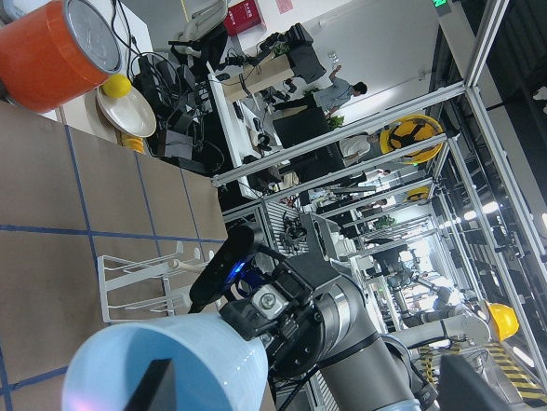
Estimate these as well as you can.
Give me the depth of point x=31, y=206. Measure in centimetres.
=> 73.1cm
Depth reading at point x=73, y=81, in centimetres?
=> 80.3cm
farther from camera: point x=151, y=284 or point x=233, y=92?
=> point x=233, y=92
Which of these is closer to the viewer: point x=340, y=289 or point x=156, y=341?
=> point x=156, y=341
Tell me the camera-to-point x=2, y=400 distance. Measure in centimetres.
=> 57.8cm
